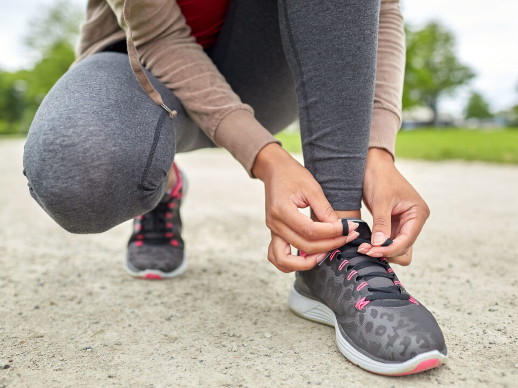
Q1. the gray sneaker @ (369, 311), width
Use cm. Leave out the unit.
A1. 11.6

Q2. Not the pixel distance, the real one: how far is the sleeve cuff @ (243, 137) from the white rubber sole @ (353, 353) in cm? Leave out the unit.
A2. 32.3

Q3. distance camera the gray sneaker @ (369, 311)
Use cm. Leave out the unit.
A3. 81.4

